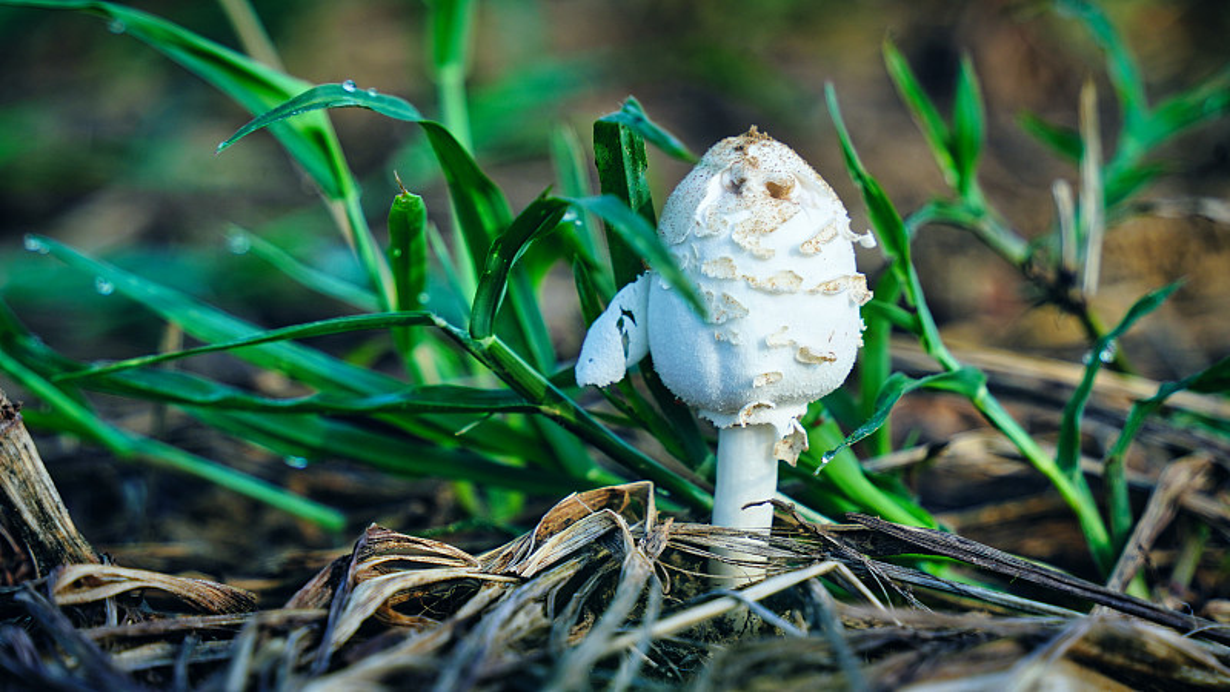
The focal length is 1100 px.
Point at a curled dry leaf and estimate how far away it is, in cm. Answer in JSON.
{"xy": [142, 578], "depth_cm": 19.3}
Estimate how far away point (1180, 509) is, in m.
0.253
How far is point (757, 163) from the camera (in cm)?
19.5
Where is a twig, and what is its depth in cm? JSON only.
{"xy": [1160, 514], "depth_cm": 24.2}
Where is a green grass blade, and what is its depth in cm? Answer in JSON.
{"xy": [311, 402], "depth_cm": 21.9}
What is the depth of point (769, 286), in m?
0.186
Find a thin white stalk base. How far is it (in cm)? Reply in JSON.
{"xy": [744, 489], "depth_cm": 20.8}
